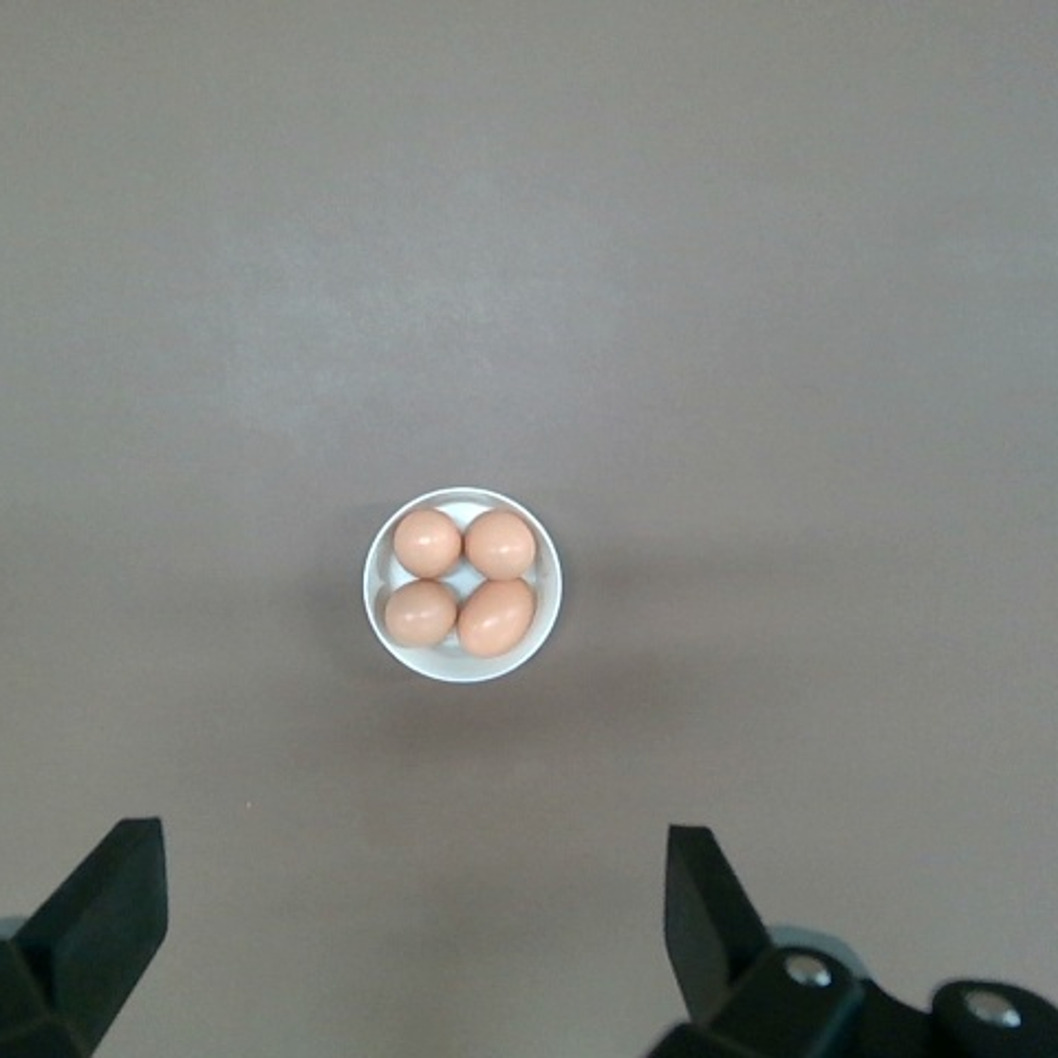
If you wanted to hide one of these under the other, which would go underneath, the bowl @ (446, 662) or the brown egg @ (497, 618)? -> The brown egg
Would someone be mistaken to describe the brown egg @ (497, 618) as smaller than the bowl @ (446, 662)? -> No
